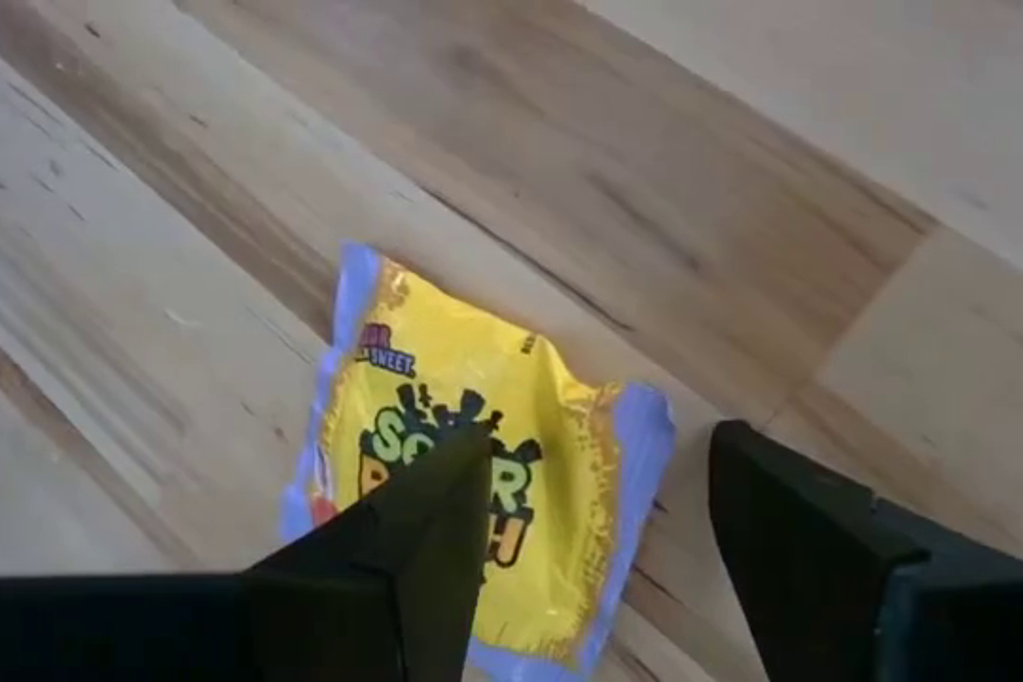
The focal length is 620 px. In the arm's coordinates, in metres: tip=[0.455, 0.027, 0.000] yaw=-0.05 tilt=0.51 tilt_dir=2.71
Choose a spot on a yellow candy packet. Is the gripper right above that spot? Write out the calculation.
Yellow candy packet: pixel (430, 368)
Spot straight below the gripper: (609, 445)
Error right in the picture: about -0.033 m
Error up in the picture: about 0.012 m
Picture right, in the arm's axes = (cos(yaw), sin(yaw)) = (cos(-0.05), sin(-0.05)) = (0.999, -0.050)
Picture up, in the arm's axes = (-sin(yaw), cos(yaw)) = (0.050, 0.999)
Move = error right * picture right + error up * picture up = -0.033 * (0.999, -0.050) + 0.012 * (0.050, 0.999) = (-0.032, 0.014) m
Target = tip + move = (0.455, 0.027) + (-0.032, 0.014) = (0.423, 0.041) m
Distance to move = sqrt((-0.032)^2 + 0.014^2) = 0.035 m
Lined up (within 0.02 m)? 0.035 >= 0.02, so no
